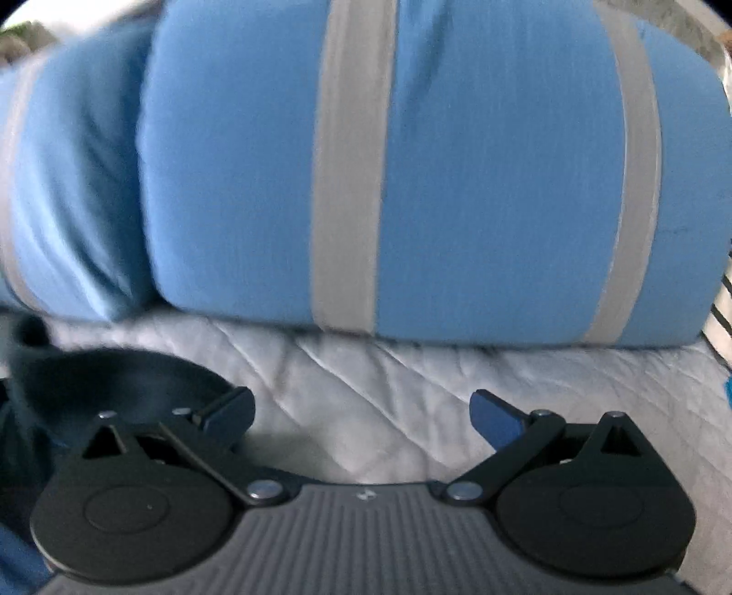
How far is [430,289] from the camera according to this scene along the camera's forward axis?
21.7 centimetres

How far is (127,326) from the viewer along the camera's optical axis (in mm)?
271

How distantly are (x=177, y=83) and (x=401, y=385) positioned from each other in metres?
0.29

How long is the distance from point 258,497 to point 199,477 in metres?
0.01

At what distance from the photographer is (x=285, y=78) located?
17.1 centimetres

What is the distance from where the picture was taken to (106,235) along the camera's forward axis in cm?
22.3

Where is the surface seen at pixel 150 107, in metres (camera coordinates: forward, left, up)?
(0.185, 0.163, 0.154)

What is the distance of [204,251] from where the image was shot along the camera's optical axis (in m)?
0.22

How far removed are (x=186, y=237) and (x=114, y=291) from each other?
0.332ft

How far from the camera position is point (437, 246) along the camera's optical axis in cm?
20.5

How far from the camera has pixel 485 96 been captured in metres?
0.17

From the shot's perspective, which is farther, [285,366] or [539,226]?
[285,366]

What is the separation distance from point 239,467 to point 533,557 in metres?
0.06

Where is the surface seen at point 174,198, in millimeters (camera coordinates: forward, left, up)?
(207, 137, 80)

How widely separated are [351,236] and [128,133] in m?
0.22

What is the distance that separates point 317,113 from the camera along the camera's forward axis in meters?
0.18

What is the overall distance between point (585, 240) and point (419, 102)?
14.3 cm

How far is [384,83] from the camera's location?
169mm

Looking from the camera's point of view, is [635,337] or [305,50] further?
[635,337]

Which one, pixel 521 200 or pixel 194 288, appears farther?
pixel 194 288

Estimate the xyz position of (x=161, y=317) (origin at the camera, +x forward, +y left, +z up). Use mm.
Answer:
(284, 196, -7)
